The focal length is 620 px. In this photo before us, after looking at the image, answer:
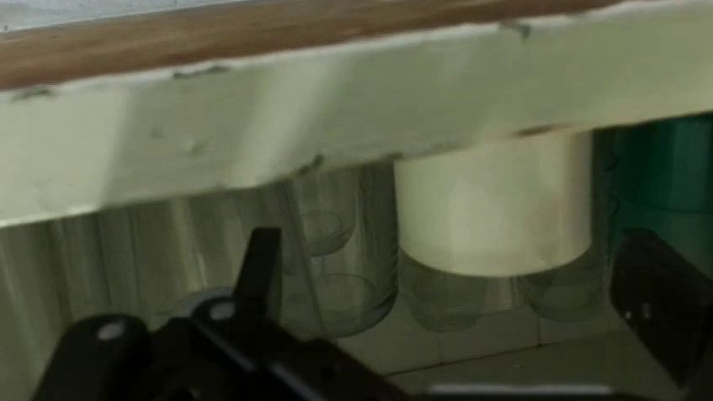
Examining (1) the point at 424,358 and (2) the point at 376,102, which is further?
(1) the point at 424,358

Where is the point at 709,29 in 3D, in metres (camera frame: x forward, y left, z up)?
(0.111, -0.062, 0.030)

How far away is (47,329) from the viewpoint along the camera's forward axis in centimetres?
21.4

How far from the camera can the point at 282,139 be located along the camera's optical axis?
0.102m

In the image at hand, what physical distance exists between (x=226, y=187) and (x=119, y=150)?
0.018 m

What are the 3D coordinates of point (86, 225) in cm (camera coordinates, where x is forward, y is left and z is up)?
(21.1, 9.4, -0.9)

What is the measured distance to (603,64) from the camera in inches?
4.31

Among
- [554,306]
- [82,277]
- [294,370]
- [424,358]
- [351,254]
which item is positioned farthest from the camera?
[424,358]

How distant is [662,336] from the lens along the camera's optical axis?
141 millimetres

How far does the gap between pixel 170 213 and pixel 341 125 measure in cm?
13.6

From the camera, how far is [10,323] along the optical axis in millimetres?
212

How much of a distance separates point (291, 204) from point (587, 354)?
1.171ft

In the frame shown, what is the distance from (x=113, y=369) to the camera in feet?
0.315

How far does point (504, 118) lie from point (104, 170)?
0.223 feet

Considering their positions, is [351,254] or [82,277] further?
[351,254]

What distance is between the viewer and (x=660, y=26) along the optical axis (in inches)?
4.30

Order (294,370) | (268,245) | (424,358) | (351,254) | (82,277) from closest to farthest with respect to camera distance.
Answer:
(294,370) → (268,245) → (82,277) → (351,254) → (424,358)

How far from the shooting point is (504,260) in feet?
0.539

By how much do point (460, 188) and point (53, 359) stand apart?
9.9cm

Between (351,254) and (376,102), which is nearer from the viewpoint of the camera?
(376,102)

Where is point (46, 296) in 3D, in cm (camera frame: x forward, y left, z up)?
(21.1, 10.8, -3.3)

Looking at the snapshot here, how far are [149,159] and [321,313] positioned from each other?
0.183 m

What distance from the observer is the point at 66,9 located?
34.2 centimetres
